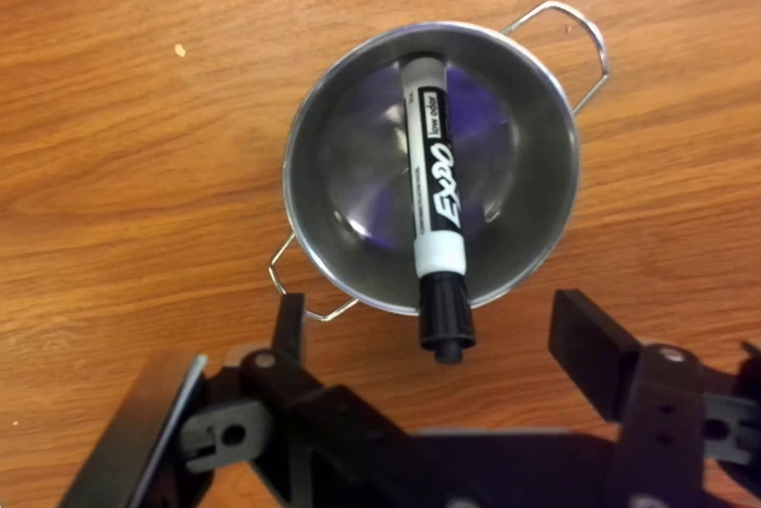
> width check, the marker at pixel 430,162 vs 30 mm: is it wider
No.
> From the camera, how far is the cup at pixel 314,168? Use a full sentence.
The camera sees the cup at pixel 314,168 at a depth of 22 cm.
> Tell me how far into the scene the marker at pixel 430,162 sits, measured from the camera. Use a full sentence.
Relative to the camera, the marker at pixel 430,162 sits at a depth of 18 cm.
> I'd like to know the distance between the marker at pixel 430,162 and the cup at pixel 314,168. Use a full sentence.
The distance separating the marker at pixel 430,162 and the cup at pixel 314,168 is roughly 6 cm.
